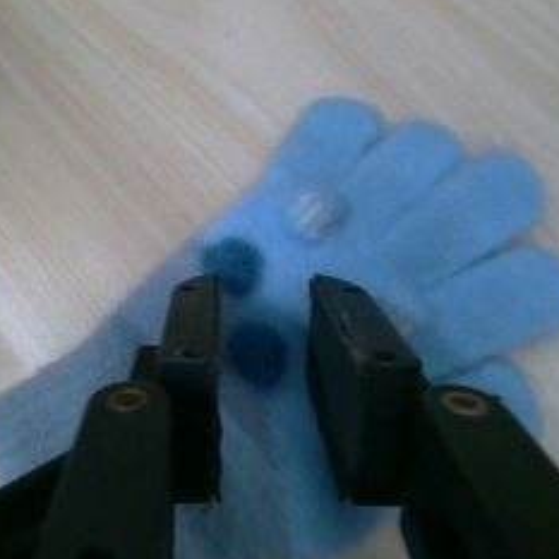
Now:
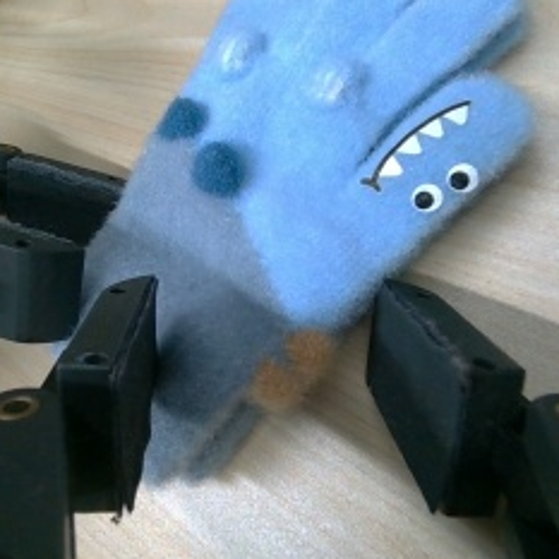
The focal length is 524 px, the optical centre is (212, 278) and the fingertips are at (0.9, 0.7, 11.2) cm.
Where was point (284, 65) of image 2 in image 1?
[356, 254]
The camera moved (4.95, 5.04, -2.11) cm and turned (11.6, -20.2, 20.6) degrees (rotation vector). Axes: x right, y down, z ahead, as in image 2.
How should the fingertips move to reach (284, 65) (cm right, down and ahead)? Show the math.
Same point in image 1: (356, 254)
Lens distortion: small
Corrected for the turn = (356, 254) rotated by (-11.6, 20.2, -20.6) degrees = (581, 269)
Shift in x = 581 - 284 = 297 px
Pixels from centre = 581 - 212 = 369 px
Depth = (focal length * move right - pixels from centre * move ahead) / shift = (524 * 4.95 - 369 * (-2.11)) / 297 = (2593.8 - (-778.59)) / 297 = 3372.39 / 297 = 11.4 cm
Right of the camera = (x - centre x) * depth / focal length = (284 - 212) * 11.4 / 524 = 1.6 cm
Down from the camera = (y - centre y) * depth / focal length = (65 - 278) * 11.4 / 524 = -4.6 cm
Offset = (right, down, depth) - fingertips = (1.6, -4.6, 11.4) - (0.9, 0.7, 11.2) = (0.7, -5.3, 0.2) cm
Between the fingers? no
